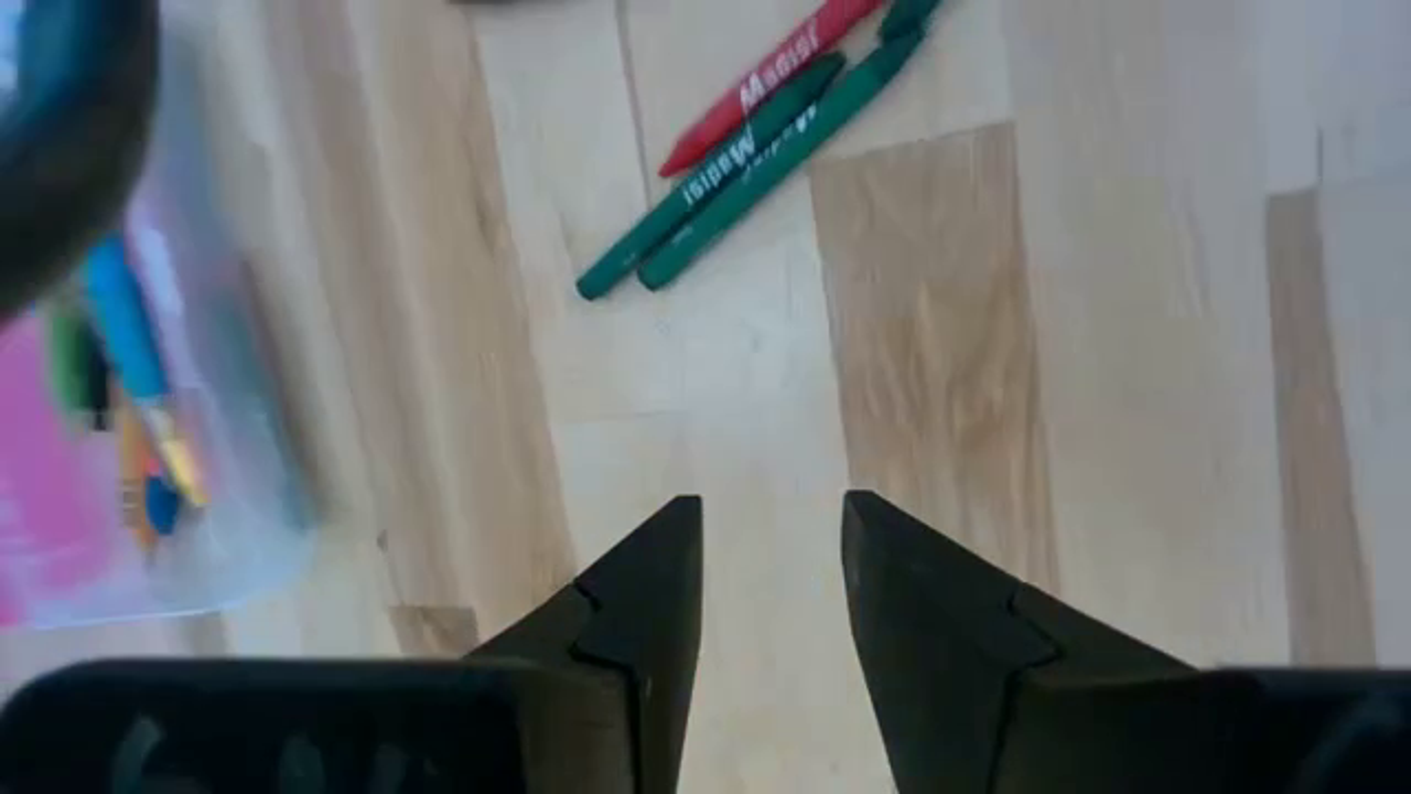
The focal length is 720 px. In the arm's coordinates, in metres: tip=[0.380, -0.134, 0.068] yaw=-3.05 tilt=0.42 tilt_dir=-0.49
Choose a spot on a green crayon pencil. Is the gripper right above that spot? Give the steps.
Green crayon pencil: at (733, 155)
Where the gripper would land: (857, 445)
Error right in the image ≈ -0.029 m
Error up in the image ≈ 0.071 m
Image right, in the arm's axes = (cos(yaw), sin(yaw)) = (cos(-3.05), sin(-3.05)) = (-0.996, -0.091)
Image up, in the arm's axes = (-sin(yaw), cos(yaw)) = (0.091, -0.996)
Move = error right × image right + error up × image up = -0.029 × (-0.996, -0.091) + 0.071 × (0.091, -0.996) = (0.035, -0.068) m
New position = tip + move = (0.380, -0.134) + (0.035, -0.068) = (0.415, -0.202) m
Length of the move = √(0.035² + (-0.068)²) = 0.076 m
Lined up (within 0.02 m)? 0.076 ≥ 0.02, so no
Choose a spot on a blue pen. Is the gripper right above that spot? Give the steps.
Blue pen: at (104, 274)
Where the gripper would land: (857, 445)
Error right in the image ≈ -0.245 m
Error up in the image ≈ 0.049 m
Image right, in the arm's axes = (cos(yaw), sin(yaw)) = (cos(-3.05), sin(-3.05)) = (-0.996, -0.091)
Image up, in the arm's axes = (-sin(yaw), cos(yaw)) = (0.091, -0.996)
Move = error right × image right + error up × image up = -0.245 × (-0.996, -0.091) + 0.049 × (0.091, -0.996) = (0.248, -0.027) m
New position = tip + move = (0.380, -0.134) + (0.248, -0.027) = (0.628, -0.161) m
Length of the move = √(0.248² + (-0.027)²) = 0.249 m
Lined up (within 0.02 m)? 0.249 ≥ 0.02, so no
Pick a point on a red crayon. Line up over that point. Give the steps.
Red crayon: at (821, 31)
Where the gripper would land: (857, 445)
Error right in the image ≈ -0.007 m
Error up in the image ≈ 0.097 m
Image right, in the arm's axes = (cos(yaw), sin(yaw)) = (cos(-3.05), sin(-3.05)) = (-0.996, -0.091)
Image up, in the arm's axes = (-sin(yaw), cos(yaw)) = (0.091, -0.996)
Move = error right × image right + error up × image up = -0.007 × (-0.996, -0.091) + 0.097 × (0.091, -0.996) = (0.016, -0.096) m
New position = tip + move = (0.380, -0.134) + (0.016, -0.096) = (0.396, -0.230) m
Length of the move = √(0.016² + (-0.096)²) = 0.097 m
Already lined up (within 0.02 m)? 0.097 ≥ 0.02, so no
